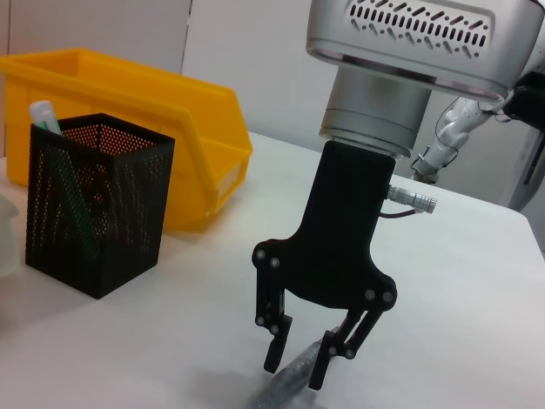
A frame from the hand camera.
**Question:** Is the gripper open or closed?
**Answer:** The gripper is open.

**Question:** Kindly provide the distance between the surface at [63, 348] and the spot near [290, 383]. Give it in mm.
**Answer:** They're about 143mm apart.

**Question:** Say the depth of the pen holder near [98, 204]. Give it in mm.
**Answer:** Its depth is about 358mm.

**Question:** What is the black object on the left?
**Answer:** A mesh pen holder

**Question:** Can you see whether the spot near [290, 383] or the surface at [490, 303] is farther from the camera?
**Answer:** That would be the surface at [490, 303].

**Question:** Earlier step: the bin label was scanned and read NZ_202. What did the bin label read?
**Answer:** The bin label read NZ_202.

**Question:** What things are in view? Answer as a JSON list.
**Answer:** ["robot gripper", "white table", "yellow bin", "black mesh pen holder", "green marker or pen", "grey object under the gripper"]

